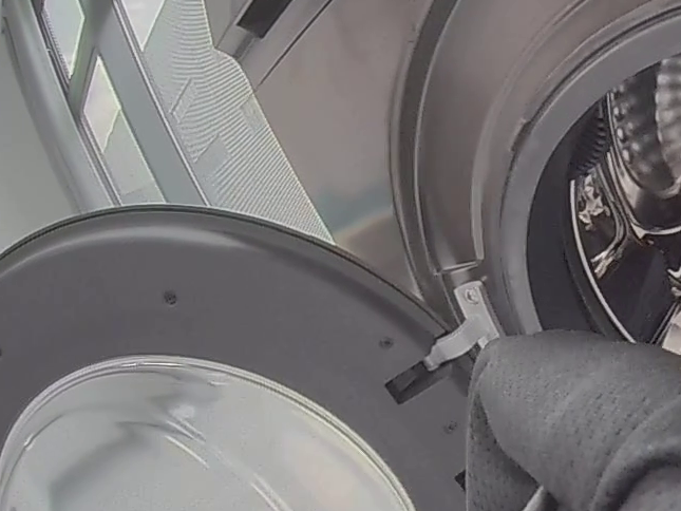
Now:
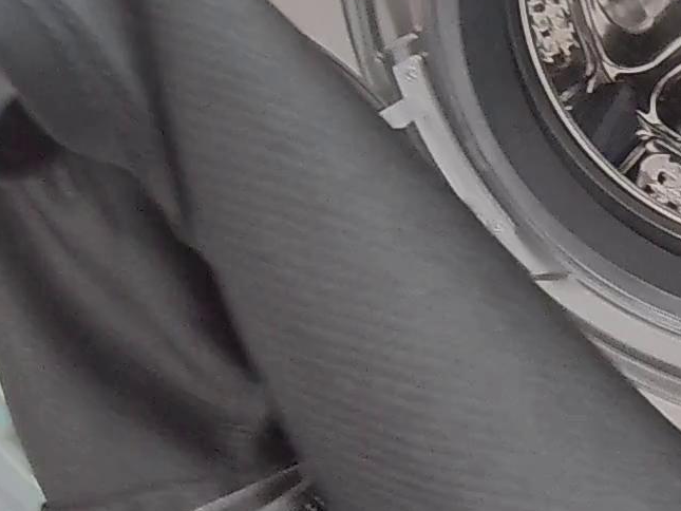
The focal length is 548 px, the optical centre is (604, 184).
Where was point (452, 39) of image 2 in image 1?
[517, 271]
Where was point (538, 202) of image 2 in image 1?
hidden
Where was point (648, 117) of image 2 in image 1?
[679, 275]
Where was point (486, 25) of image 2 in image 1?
[547, 256]
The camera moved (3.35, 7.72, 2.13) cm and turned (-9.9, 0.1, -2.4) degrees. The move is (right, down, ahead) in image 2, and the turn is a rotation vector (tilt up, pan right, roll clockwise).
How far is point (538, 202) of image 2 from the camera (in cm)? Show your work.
Same point in image 1: hidden, so can't triangulate
Depth ~ 33.2 cm
